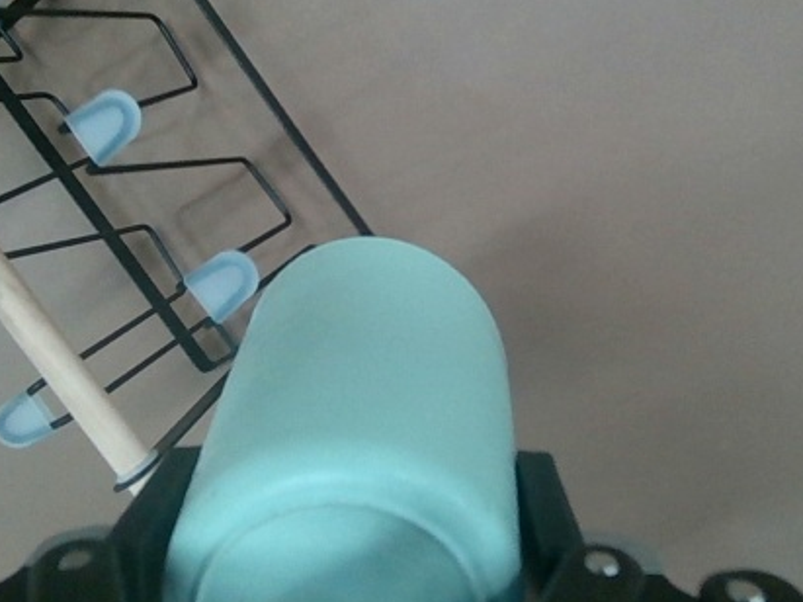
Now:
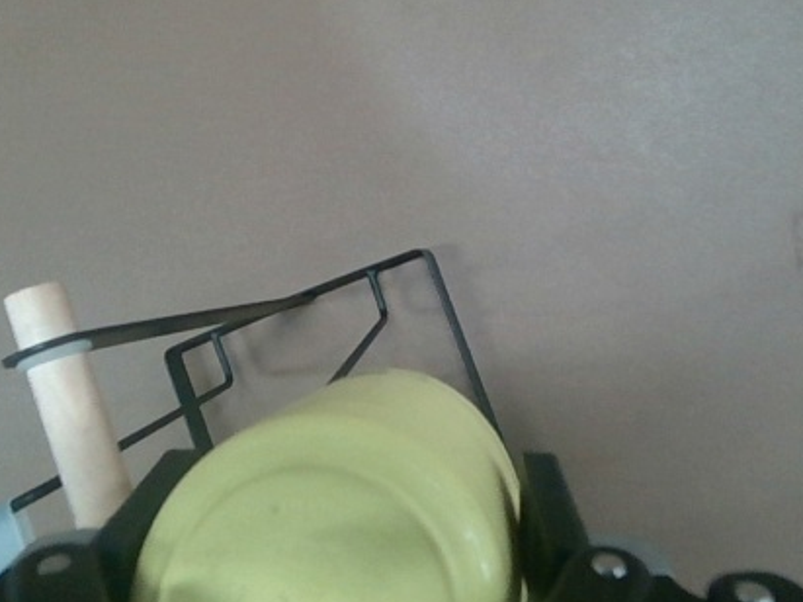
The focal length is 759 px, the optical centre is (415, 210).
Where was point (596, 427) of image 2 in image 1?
[300, 14]
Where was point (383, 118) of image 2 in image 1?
out of view
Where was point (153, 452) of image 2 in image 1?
out of view
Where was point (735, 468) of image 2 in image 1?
[406, 15]
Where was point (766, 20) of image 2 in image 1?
out of view
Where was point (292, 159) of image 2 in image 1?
out of view
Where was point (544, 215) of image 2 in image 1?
out of view
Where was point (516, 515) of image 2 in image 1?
on the gripper
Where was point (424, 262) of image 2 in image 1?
out of view
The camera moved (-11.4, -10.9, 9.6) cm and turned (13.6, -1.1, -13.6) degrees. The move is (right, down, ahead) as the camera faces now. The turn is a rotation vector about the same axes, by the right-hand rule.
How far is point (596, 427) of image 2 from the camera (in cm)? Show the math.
In image 1: (300, 14)
Lens distortion: small
Corrected for the turn = (300, 14) rotated by (-13.6, 1.1, 13.6) degrees = (345, 178)
Shift in x = 345 − 596 = -251 px
Pixels from centre = 345 − 415 = -70 px
Depth = (focal length × move right − pixels from centre × move ahead) / shift = (759 × (-11.4) − (-70) × 9.6) / (-251) = (-8652.6 − (-672)) / (-251) = -7980.6 / (-251) = 31.8 cm
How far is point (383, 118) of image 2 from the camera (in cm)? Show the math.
In image 1: out of view, so can't triangulate
Estimated depth ≈ 34.1 cm
